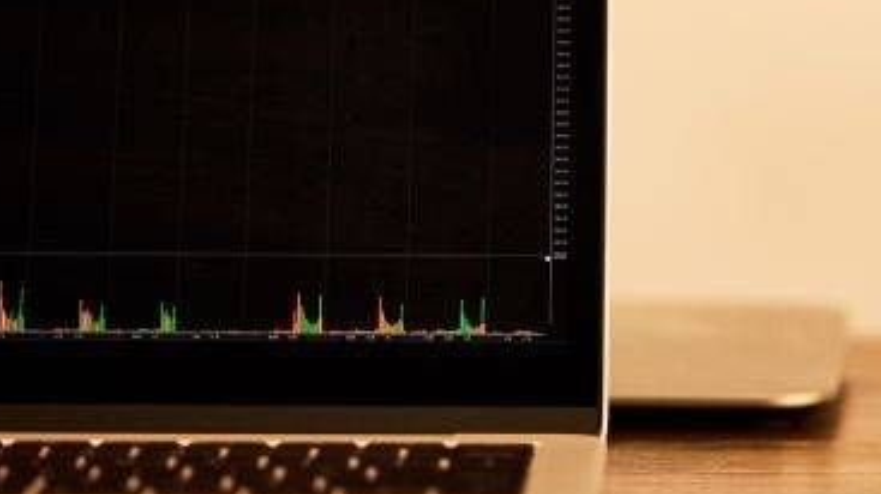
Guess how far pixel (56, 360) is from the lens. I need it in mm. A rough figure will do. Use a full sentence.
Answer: The depth of pixel (56, 360) is 945 mm.
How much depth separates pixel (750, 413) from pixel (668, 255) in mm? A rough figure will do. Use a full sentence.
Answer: Taking pixel (750, 413) as the reference, pixel (668, 255) is farther away by 227 mm.
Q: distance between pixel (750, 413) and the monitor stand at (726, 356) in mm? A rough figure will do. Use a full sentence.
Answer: The distance of pixel (750, 413) from the monitor stand at (726, 356) is about 50 mm.
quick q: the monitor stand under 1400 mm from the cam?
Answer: yes
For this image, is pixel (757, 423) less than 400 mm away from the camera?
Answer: no
